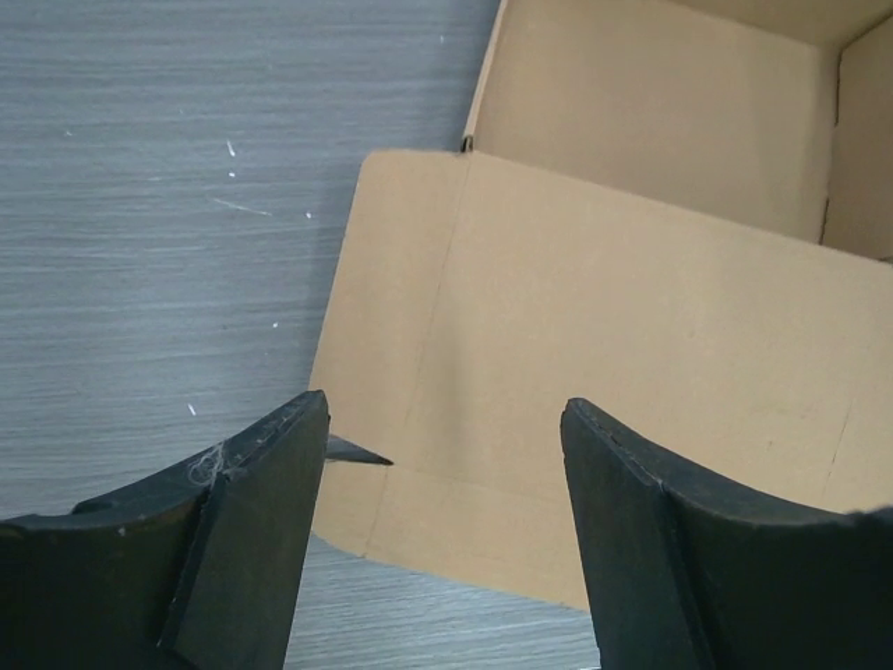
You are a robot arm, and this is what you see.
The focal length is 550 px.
If you want to line up with the box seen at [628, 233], is it a left or a right move? Format: JSON
=> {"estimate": "right"}
How far does the hand have to reach forward to get level with the box (inches)? Format: JSON
=> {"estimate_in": 6.2}
